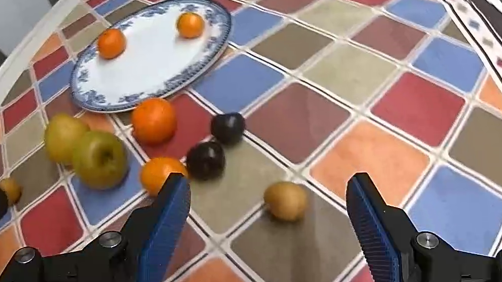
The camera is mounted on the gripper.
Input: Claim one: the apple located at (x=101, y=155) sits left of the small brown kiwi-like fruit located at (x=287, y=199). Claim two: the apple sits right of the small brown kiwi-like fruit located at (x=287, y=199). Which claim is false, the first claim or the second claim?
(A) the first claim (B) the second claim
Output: B
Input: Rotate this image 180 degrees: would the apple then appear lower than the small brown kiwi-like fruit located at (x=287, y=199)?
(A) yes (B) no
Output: A
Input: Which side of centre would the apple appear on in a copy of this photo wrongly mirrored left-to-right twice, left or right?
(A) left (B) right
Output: A
